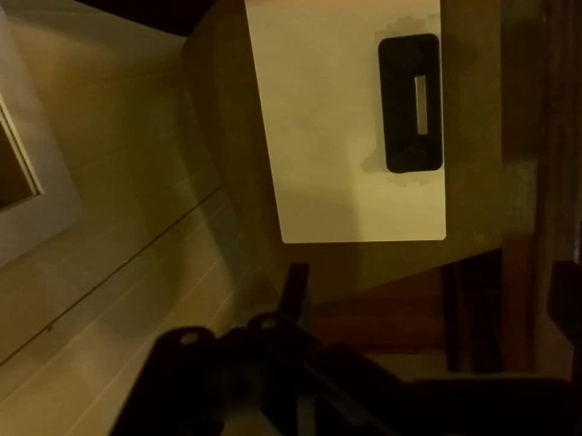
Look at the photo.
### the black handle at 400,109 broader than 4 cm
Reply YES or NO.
YES

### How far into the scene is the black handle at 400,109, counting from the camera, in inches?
17.9 in

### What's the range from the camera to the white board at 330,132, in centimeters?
48.9 cm

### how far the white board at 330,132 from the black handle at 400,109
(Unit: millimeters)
82 mm

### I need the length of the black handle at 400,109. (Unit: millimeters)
132 mm

